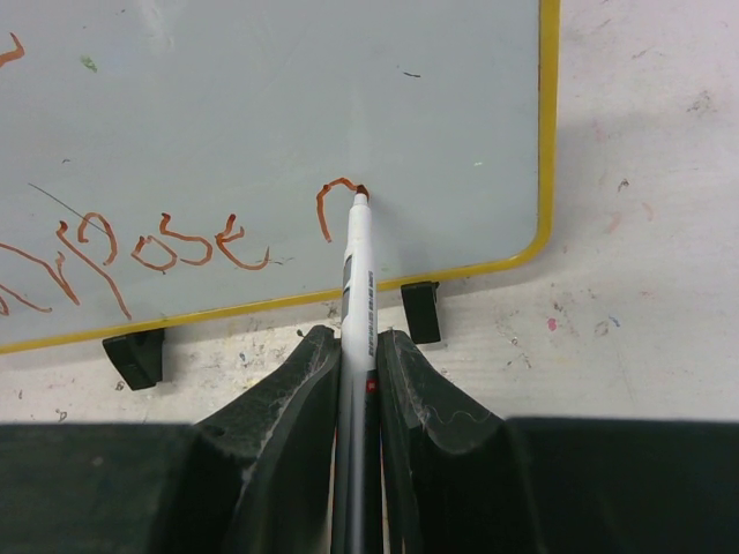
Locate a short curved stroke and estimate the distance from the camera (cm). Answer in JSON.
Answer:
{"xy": [320, 204], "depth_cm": 18.1}

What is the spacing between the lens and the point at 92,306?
9.00 inches

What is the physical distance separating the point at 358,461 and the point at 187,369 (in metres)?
0.177

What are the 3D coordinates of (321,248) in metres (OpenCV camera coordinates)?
(-0.019, -0.011, 0.197)

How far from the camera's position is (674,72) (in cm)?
23.7

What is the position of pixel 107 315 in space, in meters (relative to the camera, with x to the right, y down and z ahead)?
(-0.122, 0.018, 0.233)

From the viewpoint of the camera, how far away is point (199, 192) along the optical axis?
180 mm

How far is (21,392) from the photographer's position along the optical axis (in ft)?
0.902

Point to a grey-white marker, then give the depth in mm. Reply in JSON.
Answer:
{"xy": [356, 289], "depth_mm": 143}

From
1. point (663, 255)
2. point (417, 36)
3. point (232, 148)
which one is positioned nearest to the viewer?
point (417, 36)

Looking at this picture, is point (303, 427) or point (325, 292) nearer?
point (303, 427)

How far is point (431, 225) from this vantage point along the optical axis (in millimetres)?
187

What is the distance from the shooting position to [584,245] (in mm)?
223

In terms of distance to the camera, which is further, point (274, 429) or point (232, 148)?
point (232, 148)

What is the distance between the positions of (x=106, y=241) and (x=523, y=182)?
0.162m

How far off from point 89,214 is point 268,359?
0.103m

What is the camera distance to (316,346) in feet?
0.397

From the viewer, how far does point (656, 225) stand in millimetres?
218

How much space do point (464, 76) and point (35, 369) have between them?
275mm
